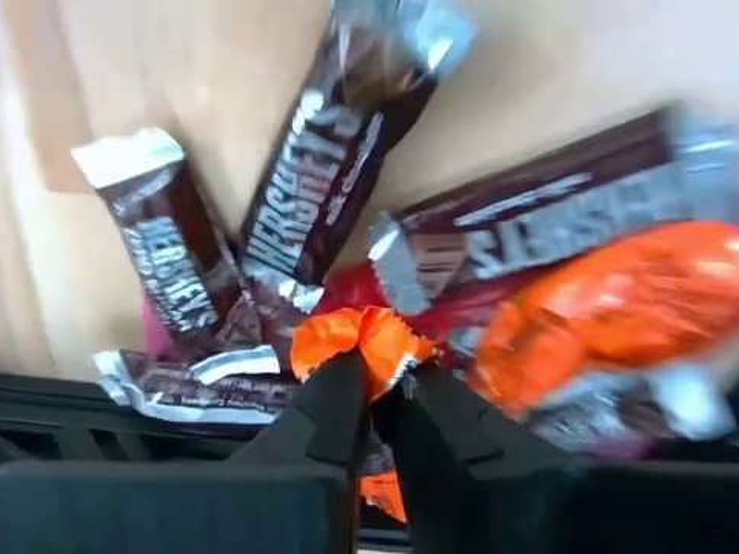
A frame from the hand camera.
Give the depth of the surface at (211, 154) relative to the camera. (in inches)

5.1 in

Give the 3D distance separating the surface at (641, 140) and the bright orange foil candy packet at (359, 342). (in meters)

0.087 m

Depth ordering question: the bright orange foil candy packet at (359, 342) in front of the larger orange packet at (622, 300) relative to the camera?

Yes

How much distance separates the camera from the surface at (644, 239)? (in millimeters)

126 mm

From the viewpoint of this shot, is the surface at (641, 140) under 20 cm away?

Yes

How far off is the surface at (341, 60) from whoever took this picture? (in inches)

4.2 in

